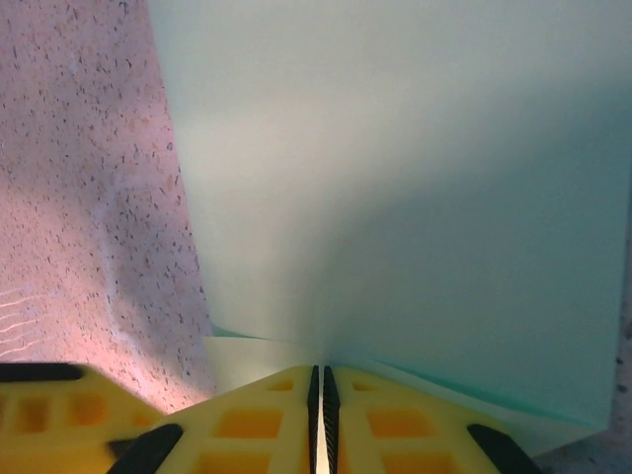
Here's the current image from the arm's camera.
left or right of the jaws: the paper sheet located at (x=415, y=197)
right
How should the TCP move vertically in its camera image, up or down, to point straight at the paper sheet located at (x=415, y=197)?
up
What's the range from the camera to the paper sheet located at (x=415, y=197) in m? Number only.
0.071
